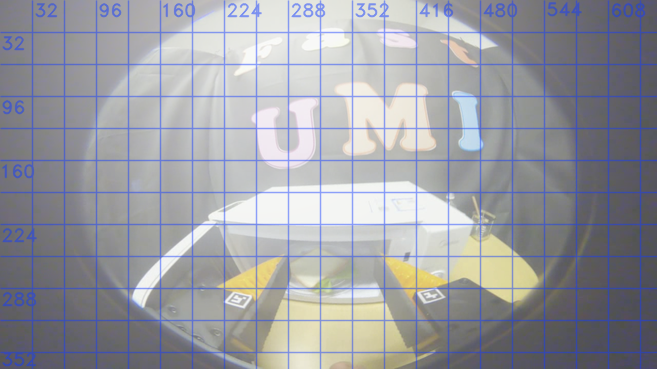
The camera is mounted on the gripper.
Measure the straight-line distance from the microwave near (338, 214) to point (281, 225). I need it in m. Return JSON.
{"estimate_m": 0.085}
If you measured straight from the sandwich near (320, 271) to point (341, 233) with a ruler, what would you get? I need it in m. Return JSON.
{"estimate_m": 0.189}
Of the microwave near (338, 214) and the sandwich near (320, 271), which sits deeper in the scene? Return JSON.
{"estimate": "sandwich"}
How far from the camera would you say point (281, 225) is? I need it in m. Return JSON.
{"estimate_m": 0.222}
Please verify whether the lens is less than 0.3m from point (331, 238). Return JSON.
{"estimate": true}
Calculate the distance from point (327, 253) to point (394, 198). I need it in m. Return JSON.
{"estimate_m": 0.233}
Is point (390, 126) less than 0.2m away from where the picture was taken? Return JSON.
{"estimate": false}
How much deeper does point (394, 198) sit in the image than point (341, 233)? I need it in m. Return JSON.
{"estimate_m": 0.087}
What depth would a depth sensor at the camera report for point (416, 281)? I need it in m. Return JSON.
{"estimate_m": 0.087}
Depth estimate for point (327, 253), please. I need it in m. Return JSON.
{"estimate_m": 0.393}
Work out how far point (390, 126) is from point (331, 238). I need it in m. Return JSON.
{"estimate_m": 0.500}
